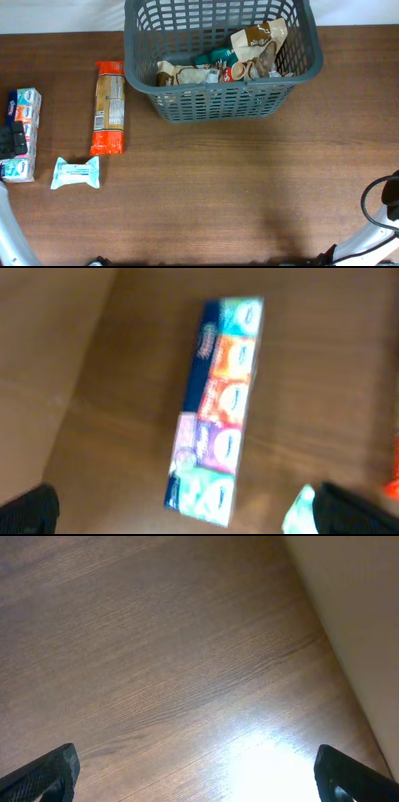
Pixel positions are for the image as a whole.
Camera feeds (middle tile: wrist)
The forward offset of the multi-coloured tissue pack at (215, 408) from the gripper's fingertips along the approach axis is 19.4 centimeters.
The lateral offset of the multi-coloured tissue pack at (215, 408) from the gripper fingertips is 2.8 centimeters right.
